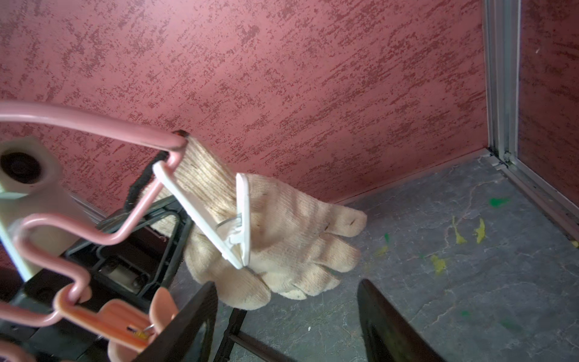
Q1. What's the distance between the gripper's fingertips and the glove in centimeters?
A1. 6.9 cm.

